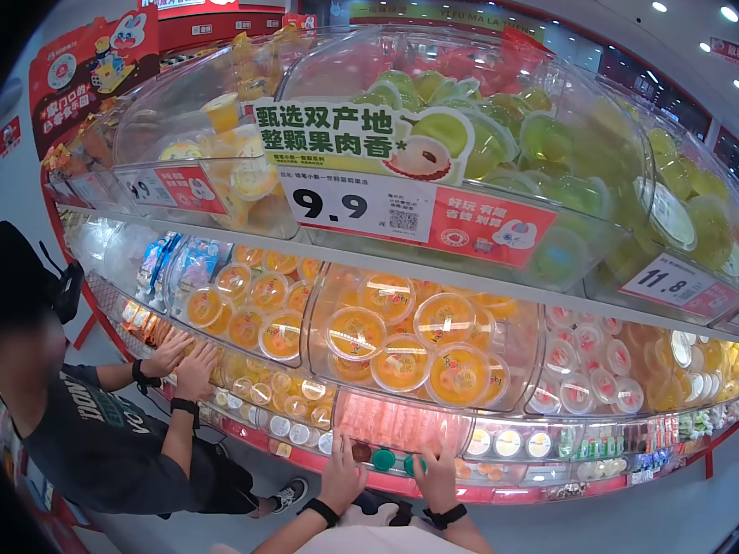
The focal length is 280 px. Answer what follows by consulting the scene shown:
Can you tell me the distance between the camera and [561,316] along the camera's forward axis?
381mm

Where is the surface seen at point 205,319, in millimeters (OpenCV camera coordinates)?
(-251, 64, 376)

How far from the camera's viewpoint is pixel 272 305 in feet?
1.395

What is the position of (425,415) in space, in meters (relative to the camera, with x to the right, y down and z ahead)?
(0.104, 0.270, 0.496)

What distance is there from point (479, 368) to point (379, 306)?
14.9 cm

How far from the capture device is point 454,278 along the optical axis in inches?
9.00

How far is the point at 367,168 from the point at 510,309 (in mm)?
285

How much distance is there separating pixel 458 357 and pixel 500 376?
0.066 metres

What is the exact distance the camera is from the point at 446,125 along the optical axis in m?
0.111

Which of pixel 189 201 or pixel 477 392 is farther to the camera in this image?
pixel 477 392

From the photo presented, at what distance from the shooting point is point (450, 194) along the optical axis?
0.479ft

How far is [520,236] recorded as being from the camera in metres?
0.157

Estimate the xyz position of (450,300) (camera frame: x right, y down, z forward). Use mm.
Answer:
(99, 29, 337)

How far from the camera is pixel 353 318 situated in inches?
13.67

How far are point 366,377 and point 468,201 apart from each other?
0.844ft

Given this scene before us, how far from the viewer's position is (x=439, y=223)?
170mm

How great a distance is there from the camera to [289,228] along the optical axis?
0.825 feet

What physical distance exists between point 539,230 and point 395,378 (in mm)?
227

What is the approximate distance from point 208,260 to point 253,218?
31.1 cm
